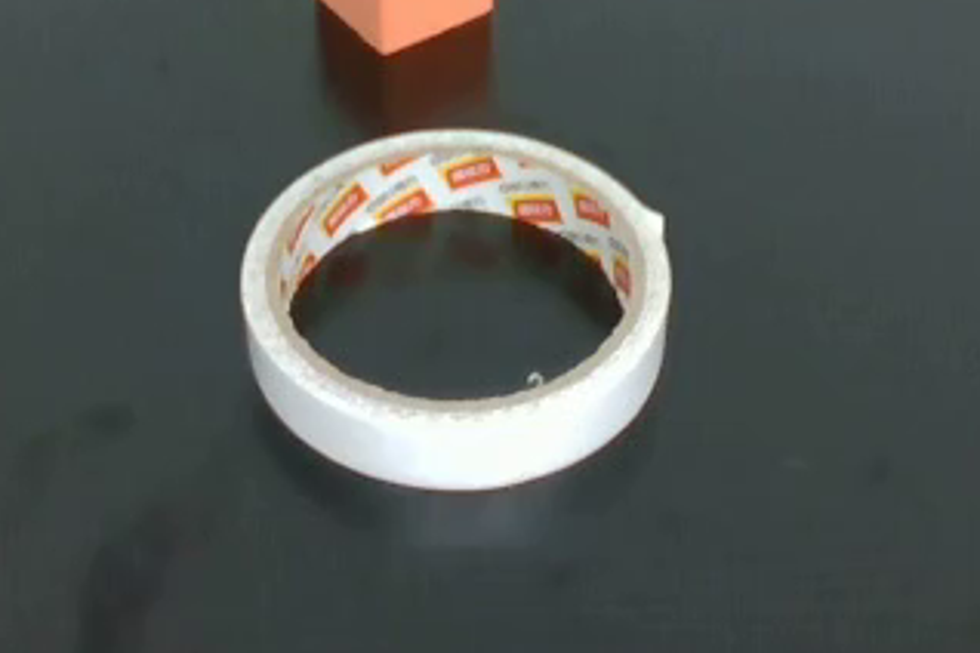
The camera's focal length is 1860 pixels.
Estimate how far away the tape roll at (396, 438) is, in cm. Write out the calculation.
Actual size ~ 8.8 cm
Opposite edges: (245, 309), (667, 309)
Size in the image = 667 - 245 = 422 px
Depth = focal length * actual size / size in the image = 1860 * 8.8 / 422 = 38.8 cm
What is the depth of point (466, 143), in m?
0.437
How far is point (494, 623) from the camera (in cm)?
35.5
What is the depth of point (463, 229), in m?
0.439
